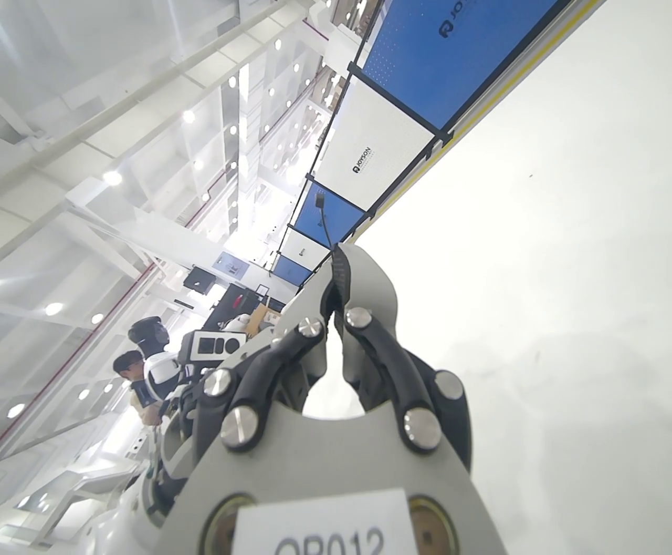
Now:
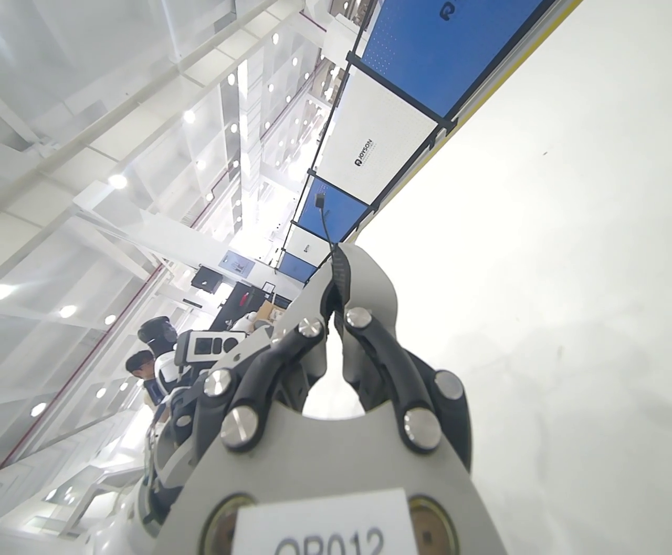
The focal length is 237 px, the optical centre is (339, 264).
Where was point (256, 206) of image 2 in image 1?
[252, 208]
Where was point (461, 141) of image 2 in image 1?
[458, 154]
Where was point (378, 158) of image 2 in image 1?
[376, 166]
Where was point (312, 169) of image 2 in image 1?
[310, 174]
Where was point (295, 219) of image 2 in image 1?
[291, 223]
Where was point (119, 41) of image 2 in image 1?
[121, 39]
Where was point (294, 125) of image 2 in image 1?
[293, 130]
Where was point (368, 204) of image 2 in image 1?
[365, 210]
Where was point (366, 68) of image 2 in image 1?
[366, 78]
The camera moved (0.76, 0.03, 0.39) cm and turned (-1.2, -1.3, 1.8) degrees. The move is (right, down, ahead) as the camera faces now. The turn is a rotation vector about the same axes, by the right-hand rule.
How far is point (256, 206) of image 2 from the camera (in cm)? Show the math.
Match in image 1: (252, 208)
Lens distortion: small
With the camera's turn undone = (252, 208) rotated by (1.2, 1.3, -1.8) degrees = (256, 206)
Disparity in x = 256 − 256 = 0 px, too small to triangulate
Depth by eye ≈ 878.6 cm
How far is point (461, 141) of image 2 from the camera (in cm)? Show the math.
Match in image 1: (458, 154)
Lens distortion: small
With the camera's turn undone = (458, 154) rotated by (1.2, 1.3, -1.8) degrees = (462, 143)
Disparity in y = 143 − 141 = 2 px, too small to triangulate
Depth by eye ≈ 39.6 cm
